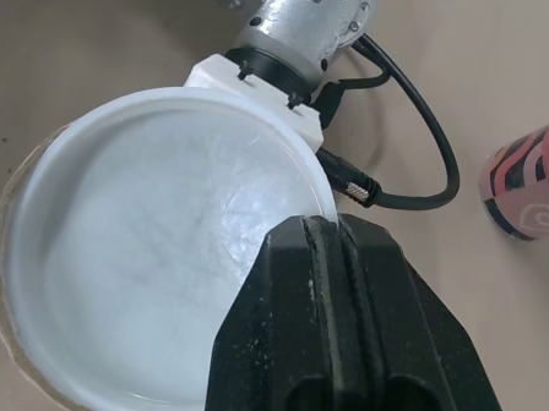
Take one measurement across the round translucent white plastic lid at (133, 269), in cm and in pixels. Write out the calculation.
Physical size ≈ 7.2 cm
Edge pixels: (56, 389), (247, 97)
Size in pixels = sqrt((247 - 56)^2 + (389 - 97)^2) = 349 px
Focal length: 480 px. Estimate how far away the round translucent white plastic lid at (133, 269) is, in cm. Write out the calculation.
Distance from the camera = focal length * physical size / size in pixels = 480 * 7.2 / 349 = 9.9 cm
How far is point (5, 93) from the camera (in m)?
0.234
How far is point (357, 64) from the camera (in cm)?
30.4
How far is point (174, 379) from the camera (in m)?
0.099
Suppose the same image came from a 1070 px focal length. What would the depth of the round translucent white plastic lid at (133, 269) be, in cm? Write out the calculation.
Distance from the camera = focal length * physical size / size in pixels = 1070 * 7.2 / 349 = 22.1 cm
